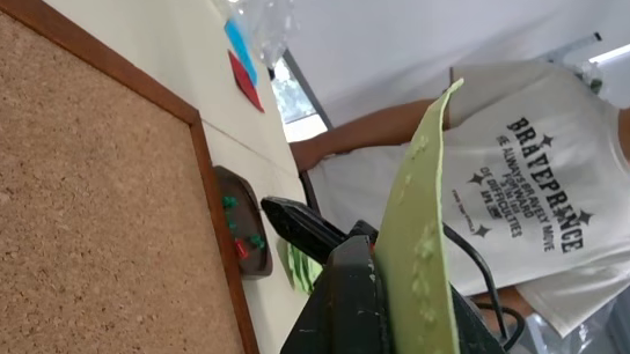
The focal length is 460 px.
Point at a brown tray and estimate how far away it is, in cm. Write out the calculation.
Location: (255, 266)
Endpoints: (233, 173), (258, 278)
Apparent size = sqrt((258 - 233)^2 + (278 - 173)^2) = 108 px
True size ≈ 9.1 cm
Depth = focal length * true size / apparent size = 460 * 9.1 / 108 = 38.8 cm
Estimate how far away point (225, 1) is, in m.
0.49
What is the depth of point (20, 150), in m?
0.17
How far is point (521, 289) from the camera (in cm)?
86.5
